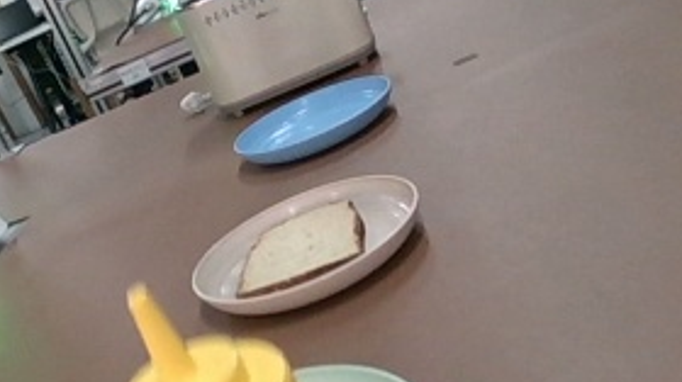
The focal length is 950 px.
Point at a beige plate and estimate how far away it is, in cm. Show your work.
Location: (386, 200)
Opposite edges: (202, 300), (418, 193)
Size in pixels = √((418 − 202)² + (300 − 193)²) = 241 px
Actual size ≈ 19.3 cm
Distance from the camera = focal length × actual size ÷ size in pixels = 950 × 19.3 ÷ 241 = 76.1 cm
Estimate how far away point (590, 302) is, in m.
0.546
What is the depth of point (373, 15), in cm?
163.2
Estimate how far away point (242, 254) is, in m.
0.821
